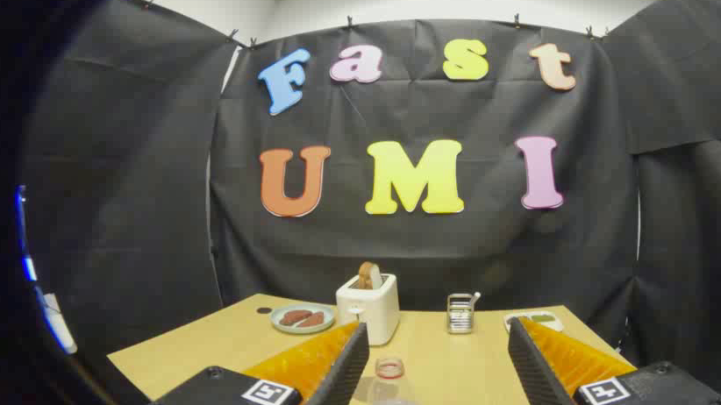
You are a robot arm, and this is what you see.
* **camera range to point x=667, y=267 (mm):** 513
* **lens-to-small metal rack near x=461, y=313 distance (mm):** 685
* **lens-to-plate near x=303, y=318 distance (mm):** 805
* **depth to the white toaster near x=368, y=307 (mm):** 626
